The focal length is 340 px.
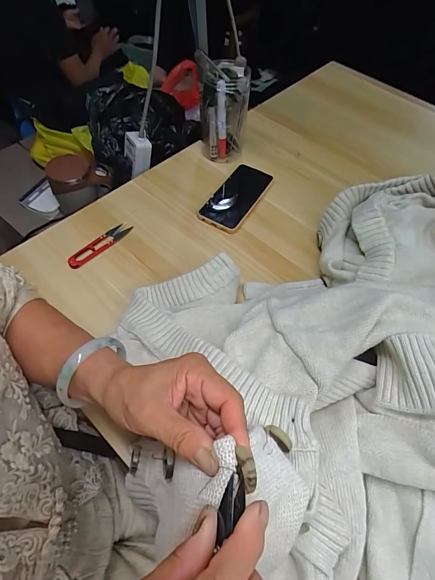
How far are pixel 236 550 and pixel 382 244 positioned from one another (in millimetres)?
405

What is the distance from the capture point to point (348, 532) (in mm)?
282

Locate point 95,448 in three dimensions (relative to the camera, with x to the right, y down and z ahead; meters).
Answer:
(-0.166, 0.217, 0.460)

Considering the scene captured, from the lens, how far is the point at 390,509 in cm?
32.9

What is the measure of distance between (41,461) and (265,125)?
28.64 inches

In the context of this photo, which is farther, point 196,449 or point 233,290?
point 233,290

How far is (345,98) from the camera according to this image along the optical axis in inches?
31.61

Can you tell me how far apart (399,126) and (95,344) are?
0.872m

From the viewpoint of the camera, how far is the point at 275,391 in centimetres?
33.0

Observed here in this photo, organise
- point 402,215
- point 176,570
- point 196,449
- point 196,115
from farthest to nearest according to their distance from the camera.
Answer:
point 196,115 > point 402,215 > point 196,449 > point 176,570

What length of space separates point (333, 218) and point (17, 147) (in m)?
0.899

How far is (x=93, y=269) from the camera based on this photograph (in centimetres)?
52.2

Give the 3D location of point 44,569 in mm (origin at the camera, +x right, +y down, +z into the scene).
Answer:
(-145, 234, 281)

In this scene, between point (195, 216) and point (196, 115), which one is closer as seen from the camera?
point (195, 216)

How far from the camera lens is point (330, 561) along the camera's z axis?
0.278m

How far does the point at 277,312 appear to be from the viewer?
0.374 m

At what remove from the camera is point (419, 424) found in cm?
32.0

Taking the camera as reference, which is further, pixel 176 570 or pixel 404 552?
pixel 404 552

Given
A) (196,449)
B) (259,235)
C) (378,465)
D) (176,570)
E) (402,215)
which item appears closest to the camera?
(176,570)

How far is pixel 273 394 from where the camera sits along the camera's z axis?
0.324 metres

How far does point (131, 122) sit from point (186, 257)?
0.379 m

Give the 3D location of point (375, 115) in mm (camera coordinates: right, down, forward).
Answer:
(379, -418, 808)

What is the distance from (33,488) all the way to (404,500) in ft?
1.117
